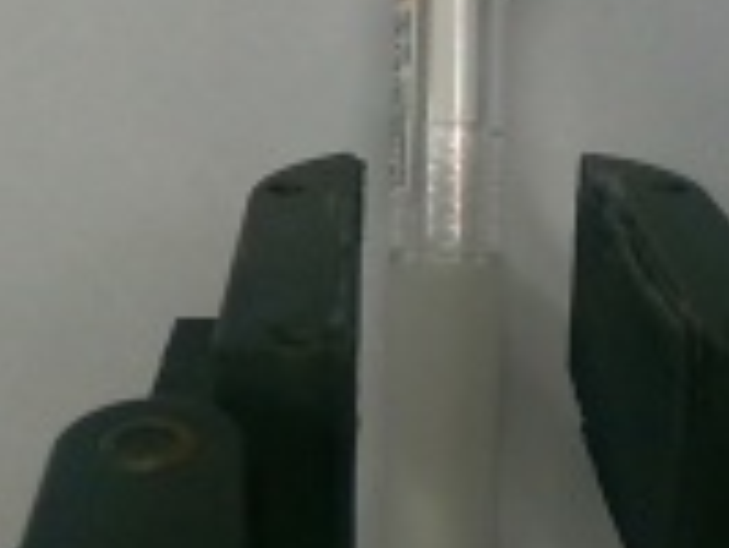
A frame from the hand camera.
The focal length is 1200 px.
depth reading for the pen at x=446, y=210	0.114 meters.
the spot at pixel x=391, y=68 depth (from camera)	0.129 meters.
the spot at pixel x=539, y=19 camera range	0.128 meters.
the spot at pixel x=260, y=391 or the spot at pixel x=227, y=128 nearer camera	The spot at pixel x=260, y=391.
